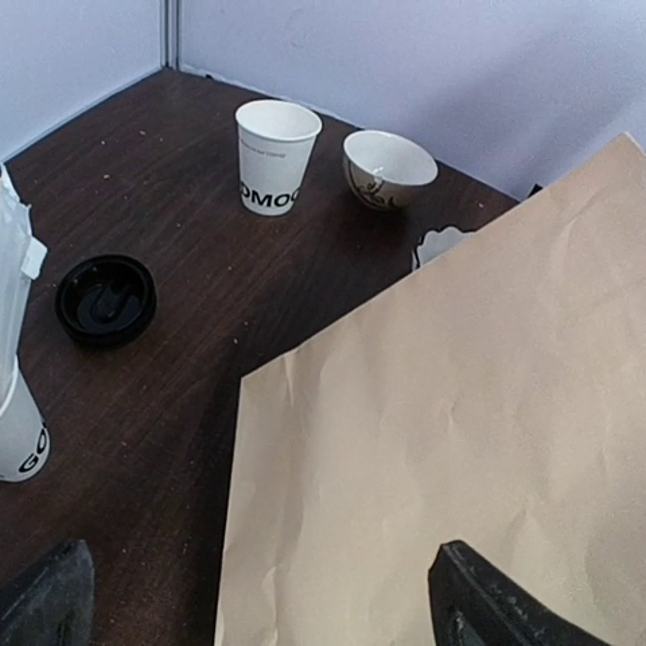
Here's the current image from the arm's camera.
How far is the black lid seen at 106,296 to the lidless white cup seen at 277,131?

24.7 cm

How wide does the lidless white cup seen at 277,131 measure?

7.2 cm

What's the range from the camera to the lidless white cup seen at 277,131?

44.8 cm

